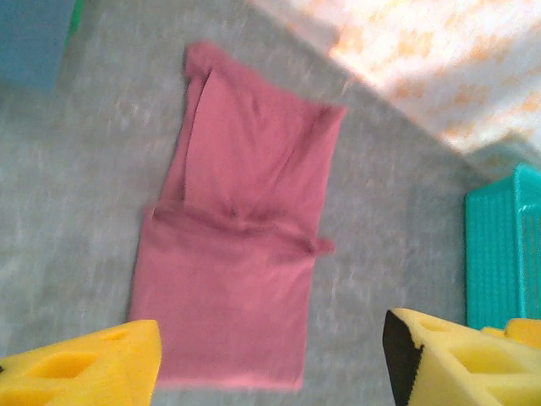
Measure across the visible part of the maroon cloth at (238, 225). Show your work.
Physical span ≈ 36.6 cm
Edge pixels: (206, 384), (267, 82)
Apparent span = √((267 - 206)² + (384 - 82)²) = 308 px
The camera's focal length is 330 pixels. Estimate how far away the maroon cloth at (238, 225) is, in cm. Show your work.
Depth = focal length × physical span / apparent span = 330 × 36.6 / 308 = 39.2 cm
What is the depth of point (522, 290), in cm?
51.7
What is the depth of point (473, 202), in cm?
62.8
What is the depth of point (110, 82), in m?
0.34
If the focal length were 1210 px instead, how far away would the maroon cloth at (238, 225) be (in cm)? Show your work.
Depth = focal length × physical span / apparent span = 1210 × 36.6 / 308 = 143.8 cm
